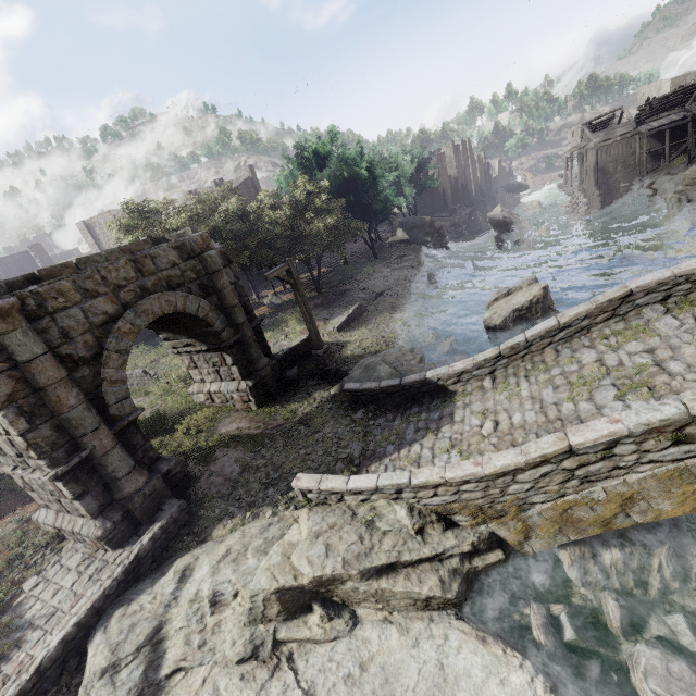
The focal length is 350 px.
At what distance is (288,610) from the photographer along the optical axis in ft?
20.4

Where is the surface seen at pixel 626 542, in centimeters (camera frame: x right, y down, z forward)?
(517, 360, 645)

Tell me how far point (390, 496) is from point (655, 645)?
4.61m

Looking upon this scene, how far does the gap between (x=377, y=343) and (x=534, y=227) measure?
97.8 feet

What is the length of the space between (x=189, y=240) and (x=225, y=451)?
21.8 feet

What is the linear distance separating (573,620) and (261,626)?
5.38m

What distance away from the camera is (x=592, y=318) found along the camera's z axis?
7.78 metres

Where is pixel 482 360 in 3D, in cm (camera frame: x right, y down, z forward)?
(350, 33, 906)

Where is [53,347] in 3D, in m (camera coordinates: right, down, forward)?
(-6.32, -0.01, 7.48)

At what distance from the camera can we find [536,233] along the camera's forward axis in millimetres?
37562

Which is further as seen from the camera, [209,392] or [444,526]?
[209,392]

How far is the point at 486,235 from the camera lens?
151 feet

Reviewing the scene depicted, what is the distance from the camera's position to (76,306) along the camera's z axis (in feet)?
26.0

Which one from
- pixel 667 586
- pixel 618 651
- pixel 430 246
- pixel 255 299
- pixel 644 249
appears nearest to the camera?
pixel 618 651

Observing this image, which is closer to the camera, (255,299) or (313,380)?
(313,380)

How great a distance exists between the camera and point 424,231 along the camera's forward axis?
4350cm

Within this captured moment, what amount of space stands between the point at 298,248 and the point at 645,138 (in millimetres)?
52103

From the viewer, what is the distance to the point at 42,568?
812cm

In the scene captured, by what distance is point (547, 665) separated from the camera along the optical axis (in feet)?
17.6

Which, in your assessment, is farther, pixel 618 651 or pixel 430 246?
pixel 430 246

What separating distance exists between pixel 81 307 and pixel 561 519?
35.2 feet

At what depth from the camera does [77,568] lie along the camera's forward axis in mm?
7820

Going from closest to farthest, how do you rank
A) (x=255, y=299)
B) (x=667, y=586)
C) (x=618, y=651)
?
1. (x=618, y=651)
2. (x=667, y=586)
3. (x=255, y=299)
